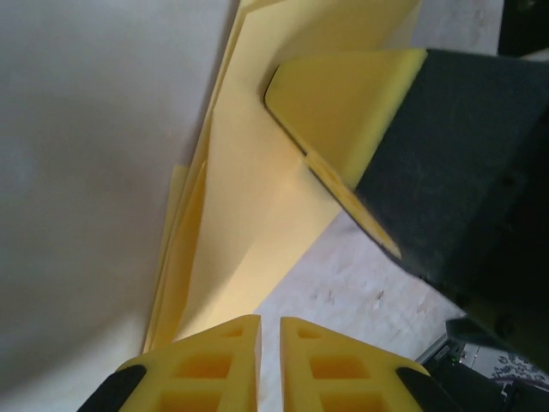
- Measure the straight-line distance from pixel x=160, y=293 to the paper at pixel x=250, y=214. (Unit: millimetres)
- 37 mm.
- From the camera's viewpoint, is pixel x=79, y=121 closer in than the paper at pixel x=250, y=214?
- Yep.
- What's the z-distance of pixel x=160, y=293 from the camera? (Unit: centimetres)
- 9.9 cm.
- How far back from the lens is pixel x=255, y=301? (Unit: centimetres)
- 13.1 cm.
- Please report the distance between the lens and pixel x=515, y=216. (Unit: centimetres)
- 8.8 cm.
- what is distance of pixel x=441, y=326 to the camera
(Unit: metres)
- 0.370 m.
